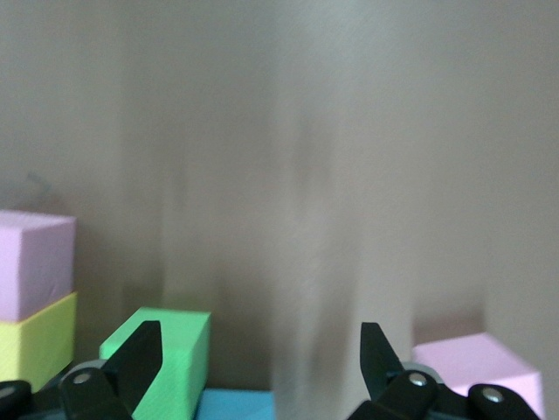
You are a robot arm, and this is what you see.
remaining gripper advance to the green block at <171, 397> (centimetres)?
Around 5.3 centimetres forward.
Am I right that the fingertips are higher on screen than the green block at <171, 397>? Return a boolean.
True.
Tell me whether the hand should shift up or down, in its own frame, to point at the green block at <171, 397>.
It's down.
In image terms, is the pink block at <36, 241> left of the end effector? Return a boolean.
True
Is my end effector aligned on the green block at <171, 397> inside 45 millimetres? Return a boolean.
False
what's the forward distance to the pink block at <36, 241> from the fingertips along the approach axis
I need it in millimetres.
About 68 millimetres.
